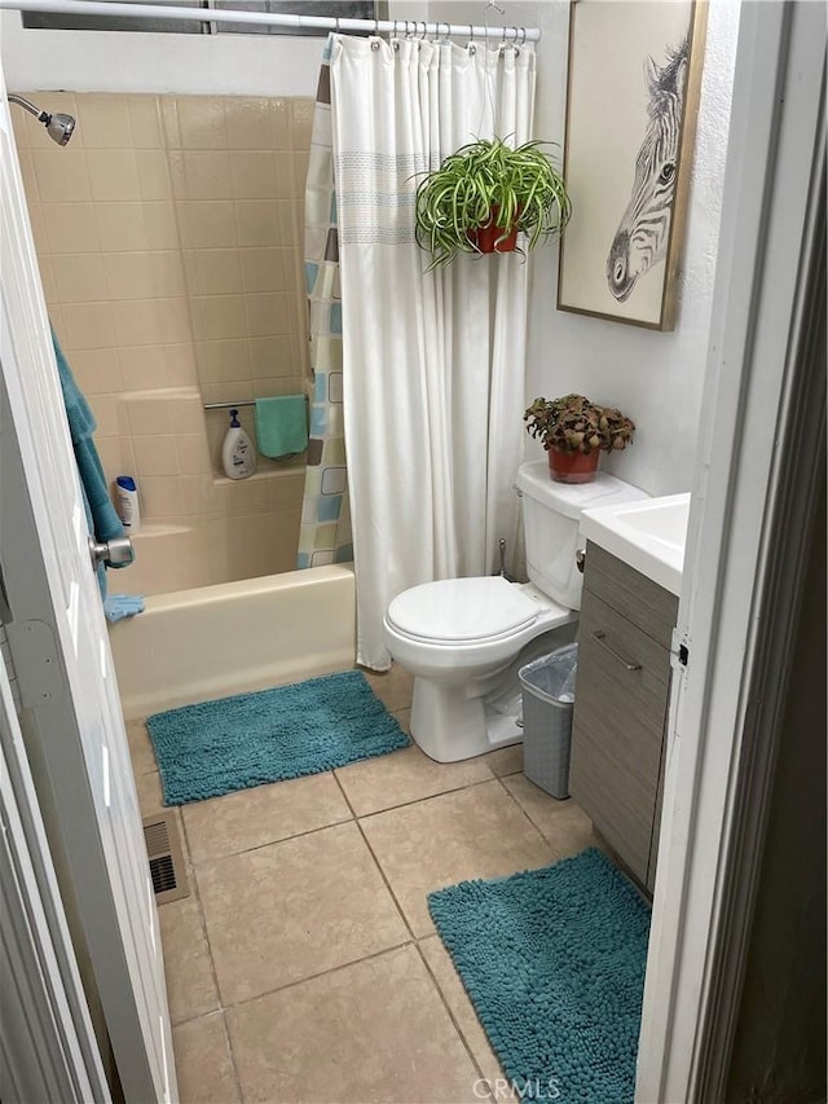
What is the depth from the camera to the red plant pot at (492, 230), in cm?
225.6
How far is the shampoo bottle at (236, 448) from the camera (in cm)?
319.7
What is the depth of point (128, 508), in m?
3.064
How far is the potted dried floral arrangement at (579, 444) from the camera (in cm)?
219.3
